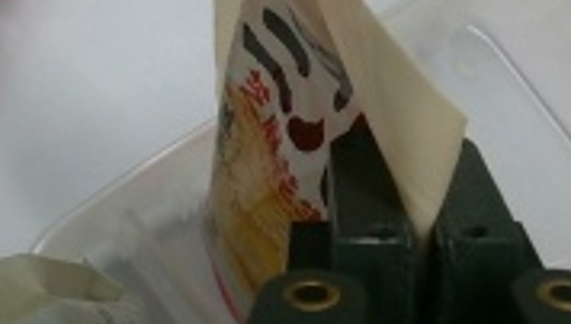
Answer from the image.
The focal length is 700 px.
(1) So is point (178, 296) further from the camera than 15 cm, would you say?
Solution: yes
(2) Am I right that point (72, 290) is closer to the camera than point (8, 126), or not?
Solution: yes
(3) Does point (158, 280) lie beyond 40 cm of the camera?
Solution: no
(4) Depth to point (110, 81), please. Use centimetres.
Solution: 26.4 cm
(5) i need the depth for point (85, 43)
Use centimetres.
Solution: 26.7 cm
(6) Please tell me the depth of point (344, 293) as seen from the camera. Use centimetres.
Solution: 7.2 cm
